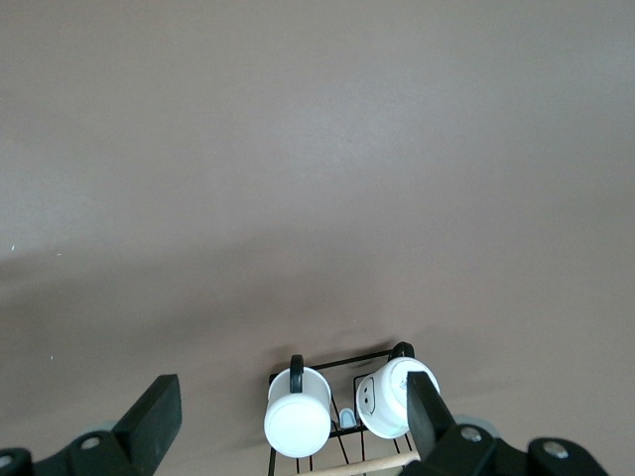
Input: Estimate the camera's range to the spot at column 240, row 346.
Output: 24.5 in
Input: How far is the spot at column 534, row 268 away from the spot at column 144, row 187?
Output: 24.6 in
Input: need distance the spot at column 240, row 346 to the spot at column 513, row 83
Output: 23.1 in
Input: From this vantage point, how far off is the spot at column 454, row 407?
Output: 25.8 in
Input: distance the spot at column 348, row 190 and the spot at column 86, row 320
Output: 18.2 in
Input: Camera distance of the spot at column 513, row 83?
Output: 22.4 in
Input: How far away does the spot at column 348, row 190 sit from the point where this was shot?
Output: 23.2 in
